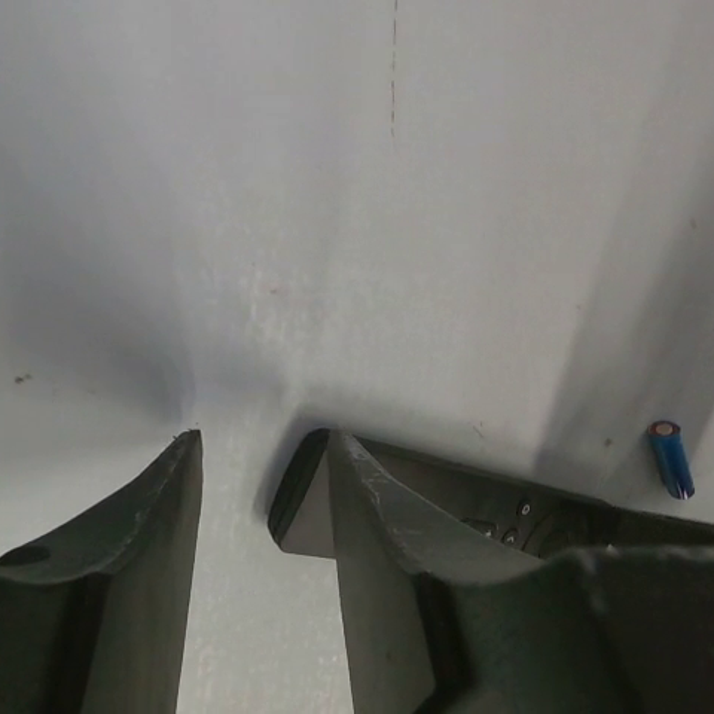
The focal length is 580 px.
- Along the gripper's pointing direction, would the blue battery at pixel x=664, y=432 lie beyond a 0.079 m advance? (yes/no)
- no
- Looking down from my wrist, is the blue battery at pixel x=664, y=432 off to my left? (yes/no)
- no
